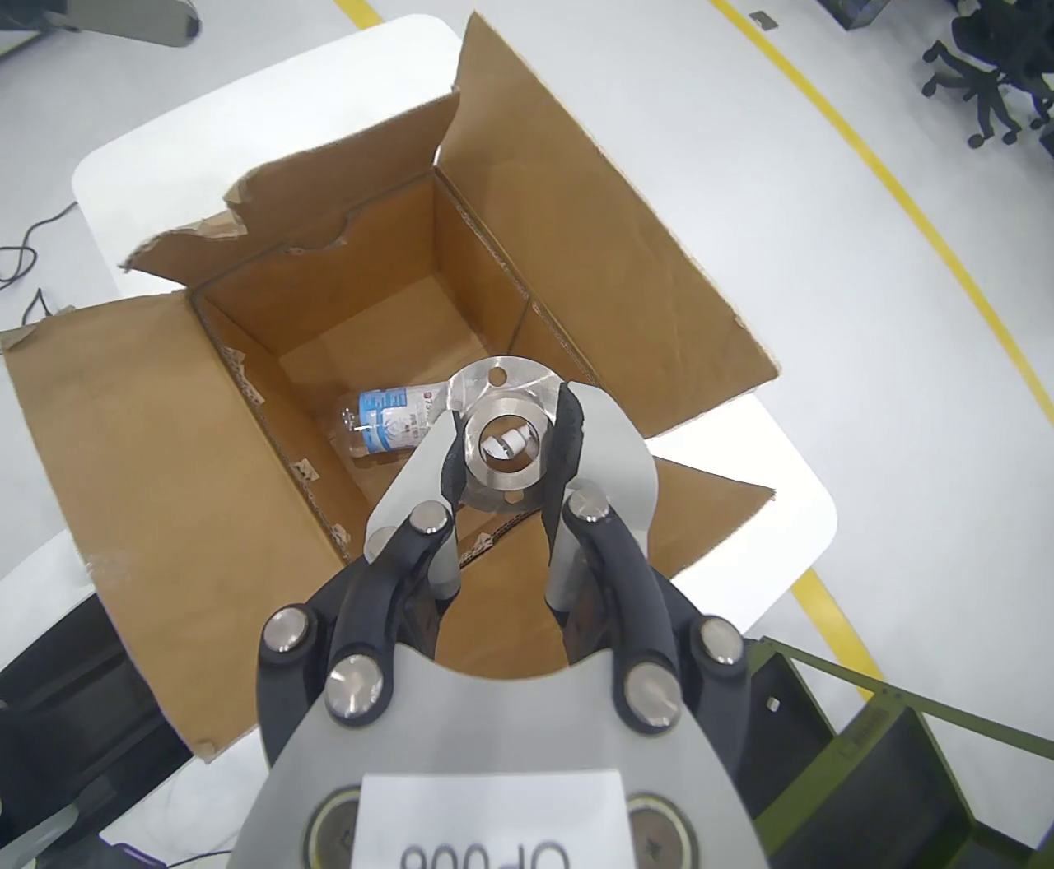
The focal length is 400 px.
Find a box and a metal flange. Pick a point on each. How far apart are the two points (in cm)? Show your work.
Box: at (576, 245), depth ≈ 27.4 cm
Metal flange: at (472, 388), depth ≈ 13.1 cm
Offset across the image ≈ 12.6 cm
Depth offset = 27.4 - 13.1 = 14.3 cm
Total distance = sqrt(offset across the image^2 + depth offset^2) = sqrt(12.6^2 + 14.3^2) = 19.1 cm
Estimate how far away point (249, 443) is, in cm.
27.5
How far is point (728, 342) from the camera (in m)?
0.225
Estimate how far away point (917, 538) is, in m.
1.175
